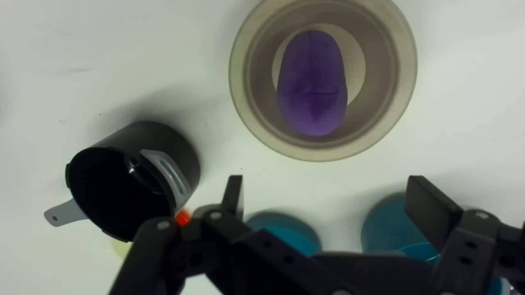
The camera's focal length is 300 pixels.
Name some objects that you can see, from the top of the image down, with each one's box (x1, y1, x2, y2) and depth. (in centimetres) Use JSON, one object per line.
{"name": "beige bowl", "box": [229, 0, 417, 161], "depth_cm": 25.4}
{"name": "black pot", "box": [44, 121, 200, 241], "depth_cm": 34.8}
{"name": "teal cup", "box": [361, 193, 503, 295], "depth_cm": 30.4}
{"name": "teal cup", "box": [246, 212, 322, 256], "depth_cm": 34.6}

